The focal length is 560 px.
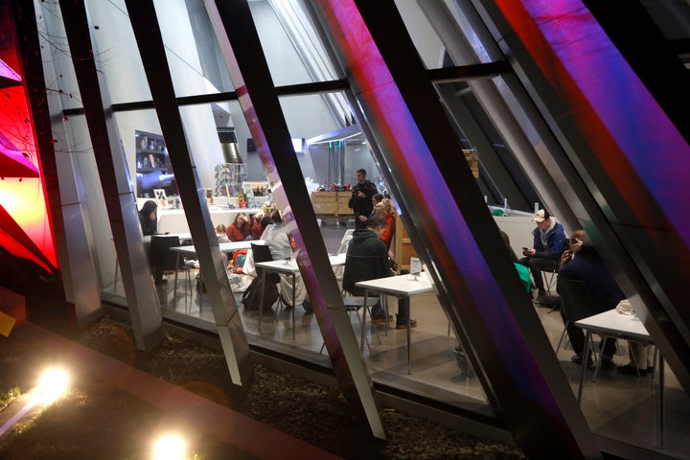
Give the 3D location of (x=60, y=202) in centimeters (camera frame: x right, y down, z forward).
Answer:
(-311, -30, 613)

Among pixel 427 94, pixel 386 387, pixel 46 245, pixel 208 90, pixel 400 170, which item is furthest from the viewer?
pixel 208 90

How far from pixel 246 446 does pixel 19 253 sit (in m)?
5.16

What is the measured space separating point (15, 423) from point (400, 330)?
370 cm

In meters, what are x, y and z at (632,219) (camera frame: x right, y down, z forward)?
(1.23, -0.04, 2.41)

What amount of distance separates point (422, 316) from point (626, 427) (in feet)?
10.3

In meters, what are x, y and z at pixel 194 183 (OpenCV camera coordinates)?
(-1.22, -0.37, 4.52)

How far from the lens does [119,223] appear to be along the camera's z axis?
217 inches

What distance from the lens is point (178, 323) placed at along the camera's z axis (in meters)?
6.39

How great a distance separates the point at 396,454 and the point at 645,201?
2.19m

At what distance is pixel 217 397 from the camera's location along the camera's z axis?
4.61m

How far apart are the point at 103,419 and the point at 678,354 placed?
376cm

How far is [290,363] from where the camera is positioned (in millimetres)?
5039

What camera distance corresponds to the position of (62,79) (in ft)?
24.1

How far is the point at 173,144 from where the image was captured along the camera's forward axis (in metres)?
4.48

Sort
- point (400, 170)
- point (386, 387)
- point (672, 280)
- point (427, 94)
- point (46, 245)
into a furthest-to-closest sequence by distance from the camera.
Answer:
point (46, 245) > point (386, 387) > point (400, 170) > point (427, 94) > point (672, 280)

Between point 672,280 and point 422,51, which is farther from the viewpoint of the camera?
point 422,51

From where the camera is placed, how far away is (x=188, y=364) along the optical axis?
532 cm

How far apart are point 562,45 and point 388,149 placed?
1.36m

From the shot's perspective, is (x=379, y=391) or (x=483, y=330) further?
(x=379, y=391)

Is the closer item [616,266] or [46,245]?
[616,266]

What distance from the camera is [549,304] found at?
24.0ft

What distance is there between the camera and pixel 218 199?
12320mm
